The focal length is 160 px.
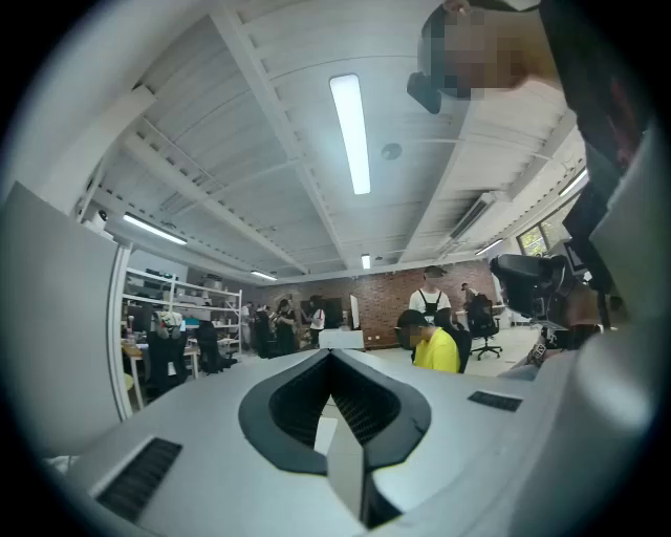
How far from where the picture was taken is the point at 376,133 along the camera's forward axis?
4.571 ft

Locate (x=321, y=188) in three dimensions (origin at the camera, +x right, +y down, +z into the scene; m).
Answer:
(-0.240, -1.195, 2.219)

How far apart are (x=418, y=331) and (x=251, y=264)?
5412 mm

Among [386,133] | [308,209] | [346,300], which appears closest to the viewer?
[386,133]

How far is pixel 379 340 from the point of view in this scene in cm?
499.5

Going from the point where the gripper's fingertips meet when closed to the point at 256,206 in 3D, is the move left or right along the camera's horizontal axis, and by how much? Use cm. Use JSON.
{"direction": "left", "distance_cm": 142.2}

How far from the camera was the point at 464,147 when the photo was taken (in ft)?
4.53

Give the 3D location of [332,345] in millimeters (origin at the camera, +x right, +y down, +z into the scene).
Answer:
(-68, 1158, 2233)

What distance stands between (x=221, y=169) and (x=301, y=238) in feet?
7.74

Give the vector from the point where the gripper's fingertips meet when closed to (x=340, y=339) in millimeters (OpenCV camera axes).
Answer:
(33, 1003, 2129)

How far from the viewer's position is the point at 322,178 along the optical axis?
2042 millimetres

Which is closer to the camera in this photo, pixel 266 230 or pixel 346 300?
pixel 266 230

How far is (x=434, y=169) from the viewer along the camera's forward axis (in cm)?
181.4

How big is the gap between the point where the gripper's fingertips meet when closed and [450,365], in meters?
1.20

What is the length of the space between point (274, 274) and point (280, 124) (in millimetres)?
5095

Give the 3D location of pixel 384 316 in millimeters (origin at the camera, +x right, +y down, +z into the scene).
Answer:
(1595, 1641, 5179)

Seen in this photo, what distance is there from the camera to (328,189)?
225.1 centimetres

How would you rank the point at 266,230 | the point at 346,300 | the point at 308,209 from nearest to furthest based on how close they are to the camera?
the point at 308,209 → the point at 266,230 → the point at 346,300

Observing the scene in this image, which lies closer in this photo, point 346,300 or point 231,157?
point 231,157

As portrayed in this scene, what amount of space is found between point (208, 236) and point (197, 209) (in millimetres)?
1195

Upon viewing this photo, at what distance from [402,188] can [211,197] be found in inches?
117.09

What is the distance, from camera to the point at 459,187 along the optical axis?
208.4cm

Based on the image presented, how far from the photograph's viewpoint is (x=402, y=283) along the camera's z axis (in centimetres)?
532.8

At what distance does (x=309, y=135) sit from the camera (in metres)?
1.40

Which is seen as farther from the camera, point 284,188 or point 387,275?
point 387,275

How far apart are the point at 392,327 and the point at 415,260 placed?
2.51 m

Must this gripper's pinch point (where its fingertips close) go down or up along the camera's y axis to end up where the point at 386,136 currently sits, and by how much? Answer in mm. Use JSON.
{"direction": "up", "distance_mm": 1510}
